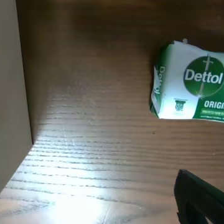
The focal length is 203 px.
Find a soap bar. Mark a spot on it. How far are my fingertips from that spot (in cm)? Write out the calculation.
Where the fingertips would meet: pixel (84, 185), depth ≈ 9.5 cm
Soap bar: pixel (217, 88), depth ≈ 13.9 cm
Ahead = object depth - fingertip depth = 13.9 - 9.5 = 4.4 cm
Right of the fingertips ≈ 9.2 cm
Down from the fingertips ≈ -5.1 cm
Distance = √(ahead² + right² + down²) = √(4.4² + 9.2² + (-5.1)²) = 11.4 cm
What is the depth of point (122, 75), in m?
0.169
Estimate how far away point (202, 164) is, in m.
0.184
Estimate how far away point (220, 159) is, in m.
0.183
